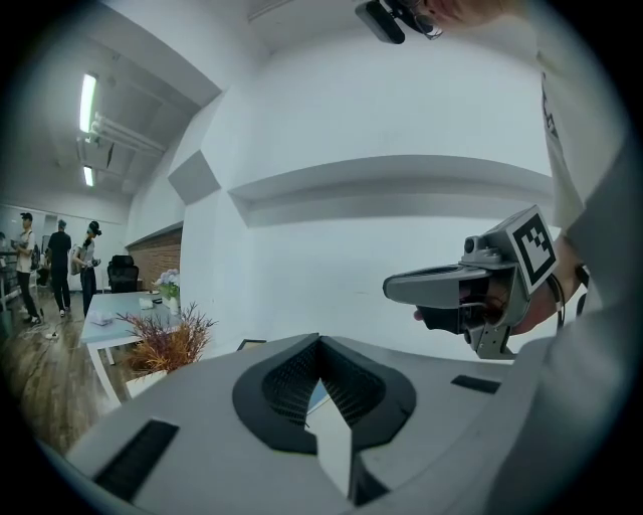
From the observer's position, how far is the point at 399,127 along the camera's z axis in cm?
37.7

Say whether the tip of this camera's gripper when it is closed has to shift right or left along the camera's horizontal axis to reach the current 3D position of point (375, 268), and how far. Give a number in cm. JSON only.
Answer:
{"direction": "right", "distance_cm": 18.8}

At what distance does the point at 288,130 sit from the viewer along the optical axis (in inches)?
20.44

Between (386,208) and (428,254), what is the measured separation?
233 millimetres

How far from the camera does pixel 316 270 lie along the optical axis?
0.62m

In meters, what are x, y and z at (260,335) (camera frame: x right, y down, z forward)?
(-0.316, 0.396, 0.696)

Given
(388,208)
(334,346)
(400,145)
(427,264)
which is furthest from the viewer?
(388,208)

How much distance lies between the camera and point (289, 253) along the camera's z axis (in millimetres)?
662

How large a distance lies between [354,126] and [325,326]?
2.528 ft

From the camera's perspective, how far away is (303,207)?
0.65 m

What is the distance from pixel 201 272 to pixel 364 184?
824 mm

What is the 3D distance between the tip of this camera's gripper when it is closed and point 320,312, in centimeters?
52.1

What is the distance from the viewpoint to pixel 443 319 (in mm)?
150

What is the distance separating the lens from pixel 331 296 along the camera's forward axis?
593mm

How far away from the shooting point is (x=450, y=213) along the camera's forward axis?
45.8 centimetres

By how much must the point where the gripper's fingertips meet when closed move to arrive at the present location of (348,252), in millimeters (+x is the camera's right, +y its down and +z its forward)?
(91, -73, 470)

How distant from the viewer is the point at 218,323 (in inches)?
22.22

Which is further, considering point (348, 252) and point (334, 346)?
point (348, 252)

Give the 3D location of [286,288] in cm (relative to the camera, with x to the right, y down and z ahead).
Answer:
(-15.9, 13.4, 65.8)

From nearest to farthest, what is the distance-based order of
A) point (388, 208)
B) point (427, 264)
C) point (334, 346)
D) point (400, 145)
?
point (334, 346) → point (400, 145) → point (427, 264) → point (388, 208)

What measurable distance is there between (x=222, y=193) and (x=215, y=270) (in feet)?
1.14

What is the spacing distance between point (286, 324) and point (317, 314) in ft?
0.54

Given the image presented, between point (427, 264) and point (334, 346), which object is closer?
point (334, 346)

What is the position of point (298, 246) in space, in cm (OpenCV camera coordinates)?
(-10.2, -4.8, 64.9)

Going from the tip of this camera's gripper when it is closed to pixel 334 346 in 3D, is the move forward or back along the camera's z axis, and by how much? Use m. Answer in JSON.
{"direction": "back", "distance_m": 0.023}

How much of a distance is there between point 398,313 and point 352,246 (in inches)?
12.04
